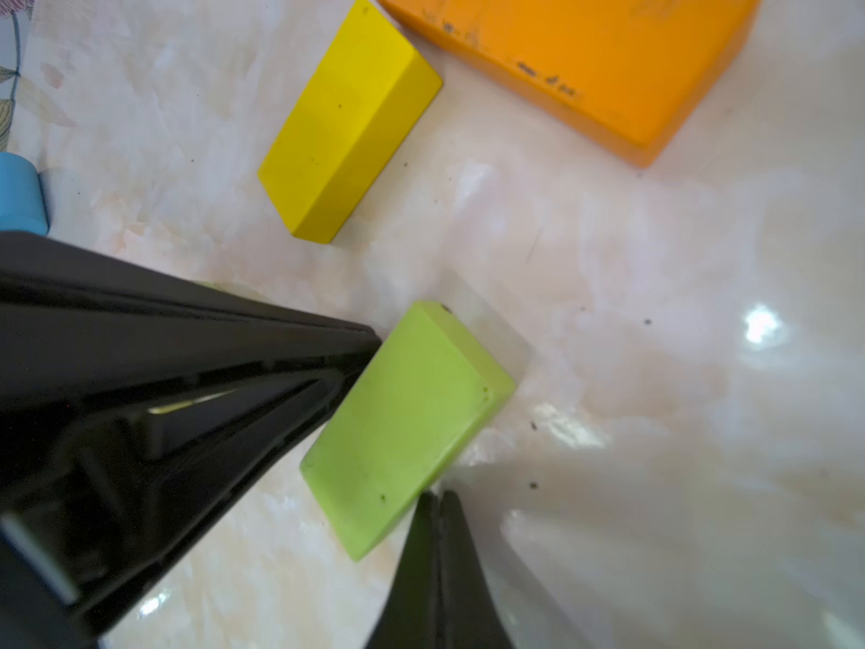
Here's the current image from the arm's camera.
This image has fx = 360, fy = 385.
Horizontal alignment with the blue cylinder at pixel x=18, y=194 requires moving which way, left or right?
Going by the photo, left.
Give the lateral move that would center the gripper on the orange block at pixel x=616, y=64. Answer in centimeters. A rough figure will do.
Approximately 3 cm right.
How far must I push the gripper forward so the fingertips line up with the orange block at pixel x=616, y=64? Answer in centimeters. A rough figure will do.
That'd be 2 cm.
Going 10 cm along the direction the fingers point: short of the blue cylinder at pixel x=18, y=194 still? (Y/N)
Y
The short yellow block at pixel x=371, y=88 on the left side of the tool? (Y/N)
Y
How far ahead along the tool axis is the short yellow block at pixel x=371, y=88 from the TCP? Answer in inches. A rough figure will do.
About 2 in along the axis.
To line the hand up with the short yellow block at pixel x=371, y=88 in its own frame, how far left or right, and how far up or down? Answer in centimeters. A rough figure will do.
Move 2 cm left and 9 cm up.
